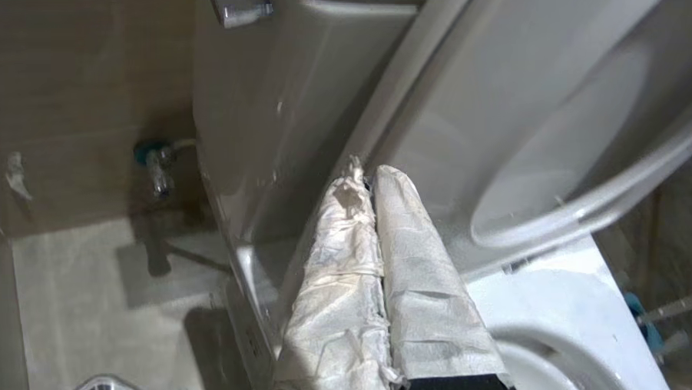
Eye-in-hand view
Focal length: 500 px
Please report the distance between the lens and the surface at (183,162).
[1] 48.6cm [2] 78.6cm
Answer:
[2] 78.6cm
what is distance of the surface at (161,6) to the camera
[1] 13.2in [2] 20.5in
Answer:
[2] 20.5in
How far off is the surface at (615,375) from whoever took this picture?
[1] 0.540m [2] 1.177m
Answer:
[1] 0.540m
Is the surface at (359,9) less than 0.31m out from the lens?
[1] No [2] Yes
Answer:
[2] Yes
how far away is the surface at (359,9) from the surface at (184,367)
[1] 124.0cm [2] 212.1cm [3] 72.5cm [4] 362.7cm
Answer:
[3] 72.5cm
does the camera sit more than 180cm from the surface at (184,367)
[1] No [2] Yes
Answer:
[1] No
